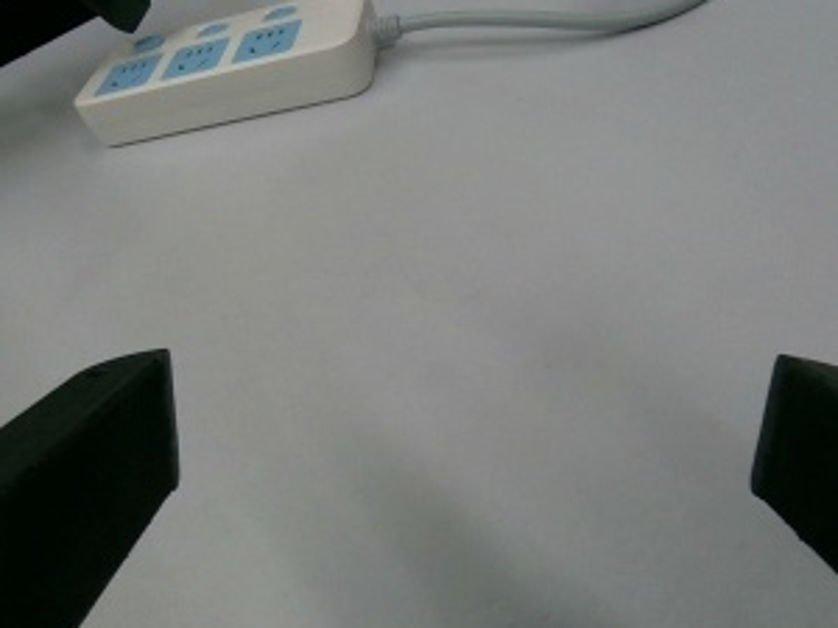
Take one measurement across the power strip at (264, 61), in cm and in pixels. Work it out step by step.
True size ≈ 16.5 cm
Edges: (76, 107), (372, 35)
Apparent size = √((372 − 76)² + (107 − 35)²) = 305 px
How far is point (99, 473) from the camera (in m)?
0.07
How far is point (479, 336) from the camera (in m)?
0.20
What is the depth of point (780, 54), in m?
0.24
